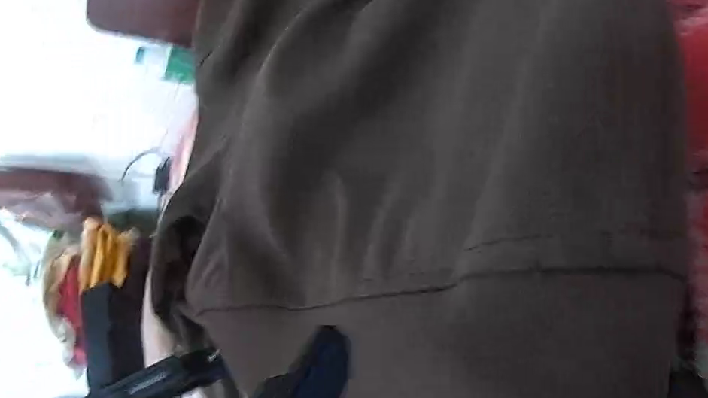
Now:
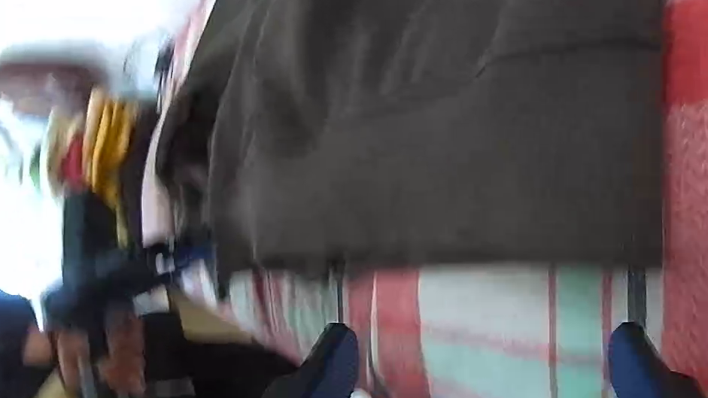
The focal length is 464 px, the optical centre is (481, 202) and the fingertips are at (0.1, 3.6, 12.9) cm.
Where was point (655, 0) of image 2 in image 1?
[677, 201]
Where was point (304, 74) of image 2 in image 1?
[277, 233]
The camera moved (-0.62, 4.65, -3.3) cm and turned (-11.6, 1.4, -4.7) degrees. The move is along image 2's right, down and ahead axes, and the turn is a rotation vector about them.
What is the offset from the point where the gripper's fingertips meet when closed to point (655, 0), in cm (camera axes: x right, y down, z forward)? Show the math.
In image 1: (677, 201)
Lens distortion: too large to triangulate
Estimated depth ≈ 12.7 cm
Right of the camera ≈ 5.4 cm
Down from the camera ≈ -6.3 cm
Offset = (right, down, depth) - fingertips = (5.4, -6.3, 12.7) - (0.1, 3.6, 12.9) = (5.3, -9.9, -0.2) cm
Between the fingers? no
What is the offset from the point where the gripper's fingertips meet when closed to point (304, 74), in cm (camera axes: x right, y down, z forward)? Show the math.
In image 1: (277, 233)
Lens distortion: too large to triangulate
Estimated depth ≈ 24.7 cm
Right of the camera ≈ -10.3 cm
Down from the camera ≈ -7.4 cm
Offset = (right, down, depth) - fingertips = (-10.3, -7.4, 24.7) - (0.1, 3.6, 12.9) = (-10.4, -11.0, 11.8) cm
Between the fingers? no
